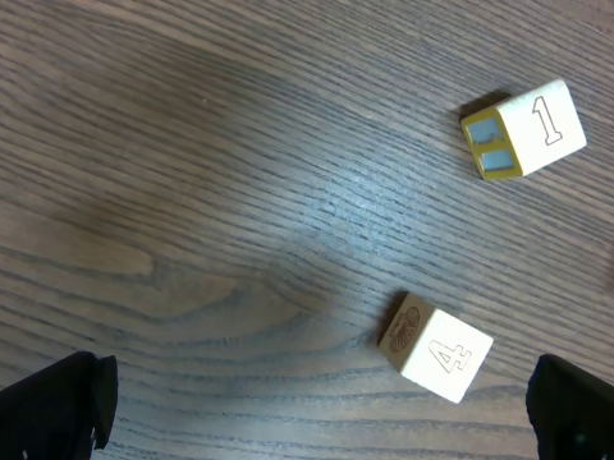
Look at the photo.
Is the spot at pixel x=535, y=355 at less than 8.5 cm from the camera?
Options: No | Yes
No

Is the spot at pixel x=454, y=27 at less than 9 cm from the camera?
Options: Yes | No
No

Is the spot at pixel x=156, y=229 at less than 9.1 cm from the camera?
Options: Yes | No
No

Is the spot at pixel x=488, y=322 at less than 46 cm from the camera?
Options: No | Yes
Yes

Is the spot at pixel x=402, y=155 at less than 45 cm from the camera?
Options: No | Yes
Yes

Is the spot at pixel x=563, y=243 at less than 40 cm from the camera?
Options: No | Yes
Yes

